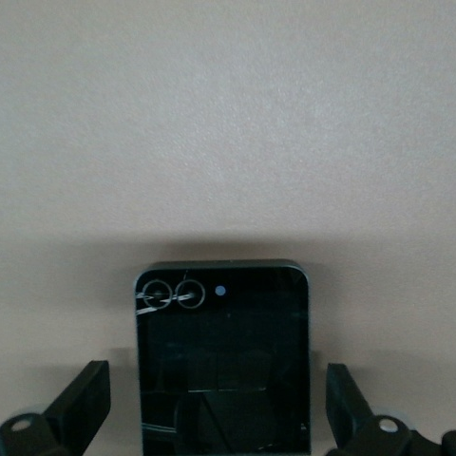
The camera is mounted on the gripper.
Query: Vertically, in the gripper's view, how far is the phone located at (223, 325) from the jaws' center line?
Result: 2.7 centimetres up
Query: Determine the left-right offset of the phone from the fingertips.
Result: 0.3 centimetres to the right
